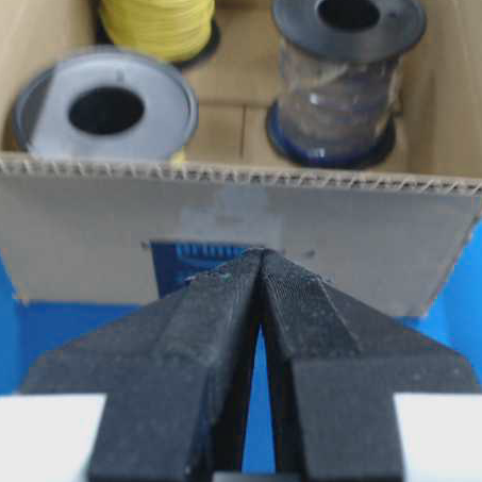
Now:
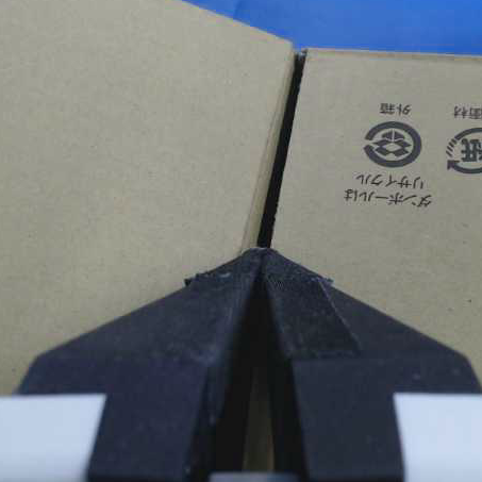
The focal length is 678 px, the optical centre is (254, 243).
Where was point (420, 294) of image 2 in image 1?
out of view
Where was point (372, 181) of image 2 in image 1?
out of view
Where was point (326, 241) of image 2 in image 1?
out of view
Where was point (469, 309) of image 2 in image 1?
out of view
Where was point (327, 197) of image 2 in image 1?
out of view
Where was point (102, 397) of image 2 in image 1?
on the gripper
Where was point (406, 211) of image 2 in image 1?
out of view
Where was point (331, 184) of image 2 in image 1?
out of view
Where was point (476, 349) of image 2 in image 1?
out of view
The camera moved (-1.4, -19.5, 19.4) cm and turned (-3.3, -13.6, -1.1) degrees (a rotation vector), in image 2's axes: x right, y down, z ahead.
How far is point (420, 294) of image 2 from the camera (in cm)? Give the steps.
Match in image 1: out of view, so can't triangulate
Depth by eye ≈ 16.2 cm
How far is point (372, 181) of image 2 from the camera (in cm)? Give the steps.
Match in image 1: out of view, so can't triangulate
Depth by eye ≈ 17.4 cm
